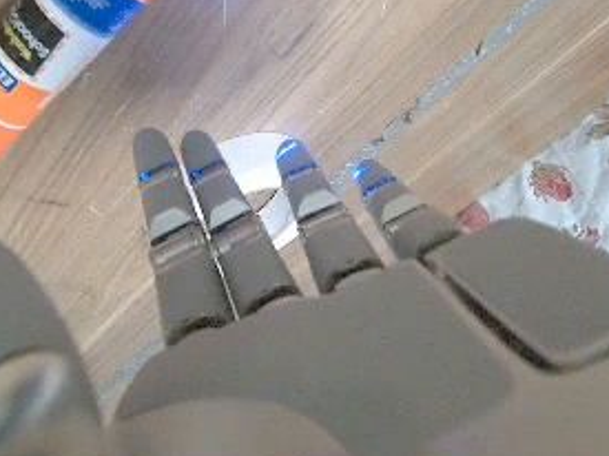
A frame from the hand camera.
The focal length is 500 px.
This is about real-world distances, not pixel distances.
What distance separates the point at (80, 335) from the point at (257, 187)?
208 mm
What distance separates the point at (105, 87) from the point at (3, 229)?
96 mm
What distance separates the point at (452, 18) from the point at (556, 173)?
308 mm
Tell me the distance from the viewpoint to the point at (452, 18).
279 mm
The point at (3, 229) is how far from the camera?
240 mm
